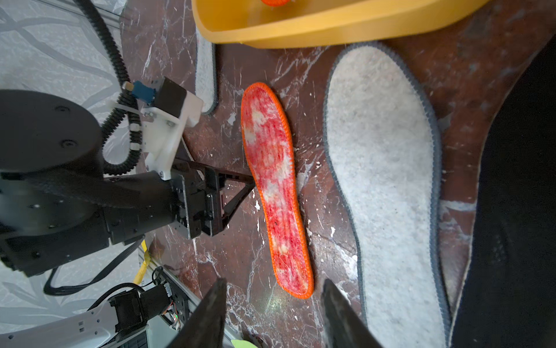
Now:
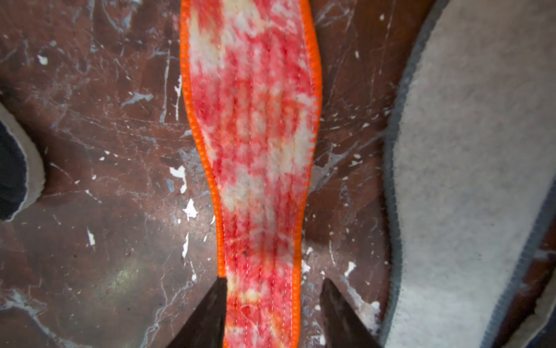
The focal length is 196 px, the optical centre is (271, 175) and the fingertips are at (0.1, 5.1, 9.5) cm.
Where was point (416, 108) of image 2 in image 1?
[332, 131]
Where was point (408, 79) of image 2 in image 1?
[324, 118]
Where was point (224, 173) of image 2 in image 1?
[262, 184]
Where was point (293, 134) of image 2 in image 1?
[283, 160]
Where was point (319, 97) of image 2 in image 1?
[289, 140]
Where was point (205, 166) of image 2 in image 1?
[256, 182]
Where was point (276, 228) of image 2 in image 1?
[286, 208]
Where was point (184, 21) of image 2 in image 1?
[242, 127]
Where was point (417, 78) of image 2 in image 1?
[328, 116]
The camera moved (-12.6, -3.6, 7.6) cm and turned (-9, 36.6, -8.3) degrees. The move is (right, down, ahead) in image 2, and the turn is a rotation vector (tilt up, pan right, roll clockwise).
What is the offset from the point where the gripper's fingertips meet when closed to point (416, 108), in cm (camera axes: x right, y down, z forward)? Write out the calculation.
Same point in image 1: (332, 131)
Lens distortion: small
With the camera's turn undone = (332, 131) rotated by (9, -36.6, 8.3) degrees = (211, 97)
Disparity in x = 211 − 416 = -205 px
Pixels from centre = 211 − 271 = -60 px
Depth = (focal length × move right − pixels from centre × move ahead) ÷ disparity = (196 × (-12.6) − (-60) × 7.6) ÷ (-205) = (-2469.6 − (-456)) ÷ (-205) = -2013.6 ÷ (-205) = 9.8 cm
Right of the camera ≈ 7.3 cm
Down from the camera ≈ -3.1 cm
From the fingertips = (right, down, depth) − fingertips = (7.3, -3.1, 9.8) − (0.1, 5.1, 9.5) = (7.2, -8.2, 0.3) cm
Between the fingers? no
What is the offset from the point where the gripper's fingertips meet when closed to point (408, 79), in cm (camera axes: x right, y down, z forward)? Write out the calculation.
Same point in image 1: (324, 118)
Lens distortion: small
With the camera's turn undone = (324, 118) rotated by (9, -36.6, 8.3) degrees = (205, 79)
Disparity in x = 205 − 408 = -203 px
Pixels from centre = 205 − 271 = -66 px
Depth = (focal length × move right − pixels from centre × move ahead) ÷ disparity = (196 × (-12.6) − (-66) × 7.6) ÷ (-203) = (-2469.6 − (-501.6)) ÷ (-203) = -1968 ÷ (-203) = 9.7 cm
Right of the camera ≈ 6.8 cm
Down from the camera ≈ -4.4 cm
From the fingertips = (right, down, depth) − fingertips = (6.8, -4.4, 9.7) − (0.1, 5.1, 9.5) = (6.7, -9.5, 0.2) cm
Between the fingers? no
